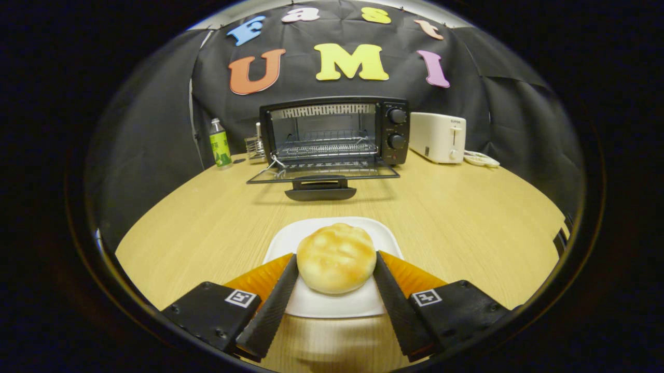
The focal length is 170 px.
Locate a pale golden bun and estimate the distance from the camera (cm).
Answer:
(336,257), 11.5 cm

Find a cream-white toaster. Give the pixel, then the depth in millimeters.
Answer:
[438,137], 386 millimeters

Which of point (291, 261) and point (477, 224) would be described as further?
point (477, 224)

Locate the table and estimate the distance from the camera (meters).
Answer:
[207, 217], 0.238 meters

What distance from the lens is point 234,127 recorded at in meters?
0.67

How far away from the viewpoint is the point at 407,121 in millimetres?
323

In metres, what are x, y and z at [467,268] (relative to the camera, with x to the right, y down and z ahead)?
(0.146, 0.095, 0.127)

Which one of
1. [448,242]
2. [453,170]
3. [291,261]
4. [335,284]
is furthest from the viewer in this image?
[453,170]

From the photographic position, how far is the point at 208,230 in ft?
0.67

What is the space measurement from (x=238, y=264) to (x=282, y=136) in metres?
0.38

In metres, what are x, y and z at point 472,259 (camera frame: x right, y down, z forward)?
(0.161, 0.090, 0.136)

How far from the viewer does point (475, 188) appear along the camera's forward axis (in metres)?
0.30

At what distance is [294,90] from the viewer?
61.7 cm

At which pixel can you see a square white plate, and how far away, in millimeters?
(321, 306), 108 millimeters

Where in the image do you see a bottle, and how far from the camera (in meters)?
[220, 143], 0.455 meters

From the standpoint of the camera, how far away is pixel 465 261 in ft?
0.45

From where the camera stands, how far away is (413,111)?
672 millimetres

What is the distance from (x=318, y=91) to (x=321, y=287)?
79.7cm

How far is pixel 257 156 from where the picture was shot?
51.0cm

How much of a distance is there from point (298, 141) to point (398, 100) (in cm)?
35.4

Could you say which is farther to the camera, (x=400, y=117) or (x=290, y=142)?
(x=290, y=142)

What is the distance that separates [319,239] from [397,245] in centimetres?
9.1

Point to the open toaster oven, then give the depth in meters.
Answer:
(334, 135), 0.544 meters
